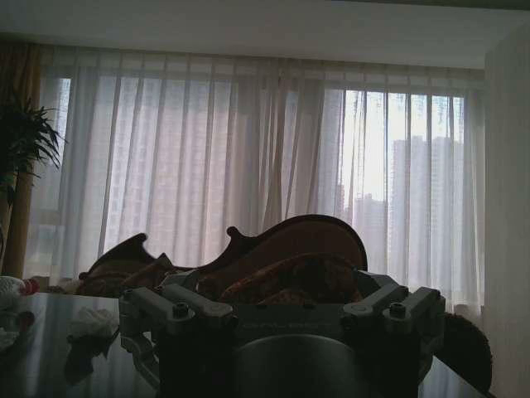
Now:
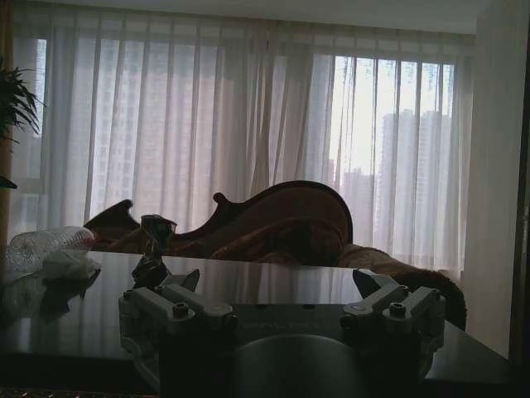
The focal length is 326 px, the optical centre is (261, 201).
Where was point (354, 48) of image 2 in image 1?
[364, 83]
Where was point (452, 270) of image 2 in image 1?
[472, 305]
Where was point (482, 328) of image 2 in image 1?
[509, 371]
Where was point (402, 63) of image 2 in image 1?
[412, 96]
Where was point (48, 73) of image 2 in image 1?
[70, 111]
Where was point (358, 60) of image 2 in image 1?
[369, 94]
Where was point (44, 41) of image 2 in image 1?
[68, 81]
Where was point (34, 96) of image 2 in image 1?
[57, 133]
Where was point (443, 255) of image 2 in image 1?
[461, 289]
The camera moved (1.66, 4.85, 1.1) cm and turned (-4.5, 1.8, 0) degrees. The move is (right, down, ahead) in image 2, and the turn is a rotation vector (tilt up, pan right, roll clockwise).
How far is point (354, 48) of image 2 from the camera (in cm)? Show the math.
Match in image 1: (364, 83)
Lens distortion: small
Corrected for the turn = (364, 83) rotated by (4.5, -1.8, 0) degrees = (356, 54)
Parallax in y = 54 - 48 = 6 px, too small to triangulate
Depth by eye: about 257.7 cm
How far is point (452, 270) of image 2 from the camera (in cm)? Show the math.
Match in image 1: (472, 305)
Lens distortion: small
Corrected for the turn = (472, 305) rotated by (4.5, -1.8, 0) degrees = (453, 276)
Parallax in y = 276 - 270 = 6 px, too small to triangulate
Depth by eye: about 257.3 cm
